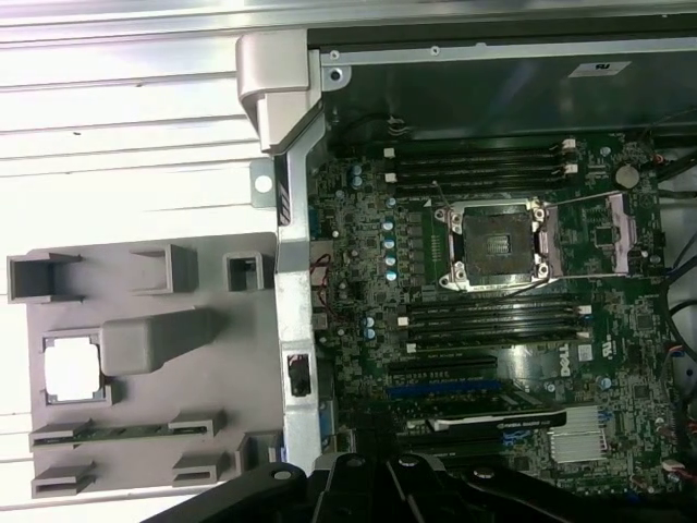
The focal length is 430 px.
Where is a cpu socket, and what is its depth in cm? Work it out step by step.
Pixel: (494, 245)
Edge pixels: (448, 247), (541, 242)
Span in pixels = sqrt((541 - 448)^2 + (247 - 242)^2) = 93 px
Actual span: about 7.7 cm
Distance = focal length * actual span / span in pixels = 430 * 7.7 / 93 = 35.6 cm
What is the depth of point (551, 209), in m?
0.35
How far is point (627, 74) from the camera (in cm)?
26.2
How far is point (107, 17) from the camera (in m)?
0.38
